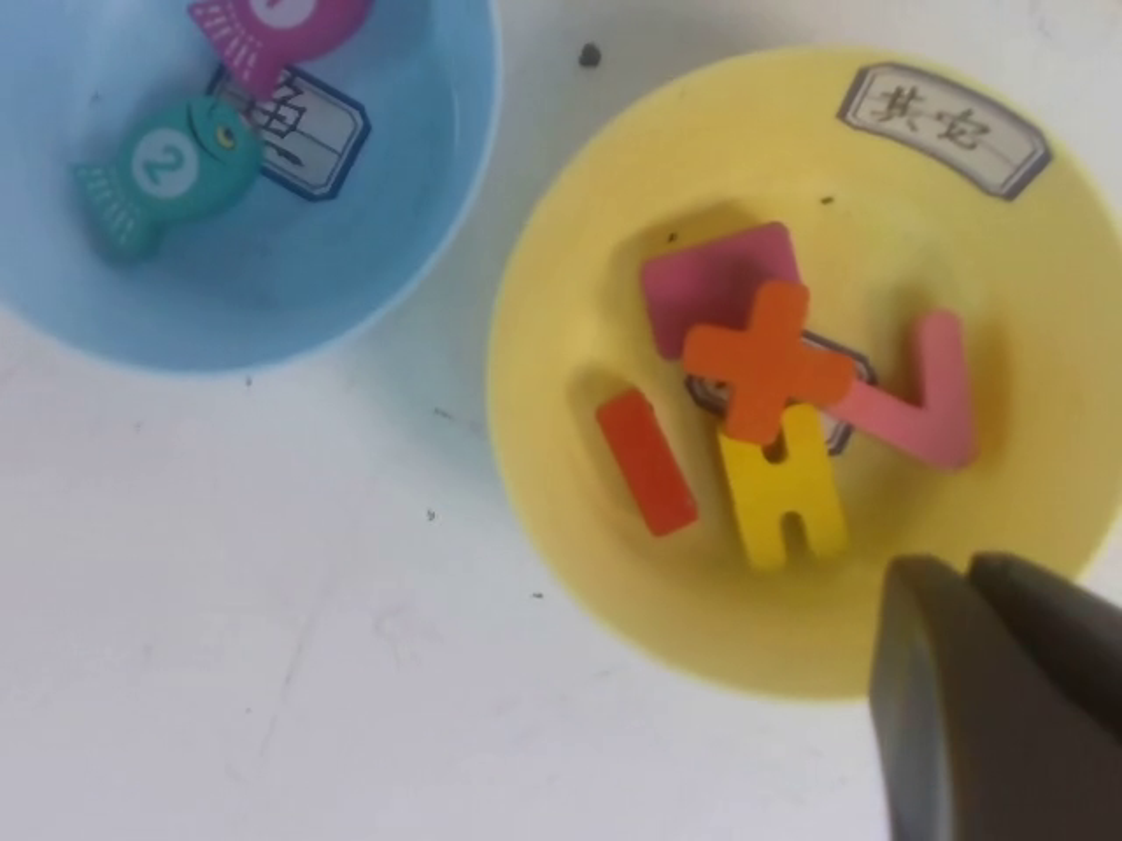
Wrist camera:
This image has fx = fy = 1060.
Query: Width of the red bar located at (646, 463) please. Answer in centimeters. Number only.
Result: 1.2
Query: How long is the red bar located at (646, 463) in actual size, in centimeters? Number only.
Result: 3.3
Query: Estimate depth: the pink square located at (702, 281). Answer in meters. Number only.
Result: 0.231
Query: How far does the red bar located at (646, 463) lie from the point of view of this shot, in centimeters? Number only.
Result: 24.0
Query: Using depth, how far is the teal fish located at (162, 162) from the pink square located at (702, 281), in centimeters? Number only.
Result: 12.5
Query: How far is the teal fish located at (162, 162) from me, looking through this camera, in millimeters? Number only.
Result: 242
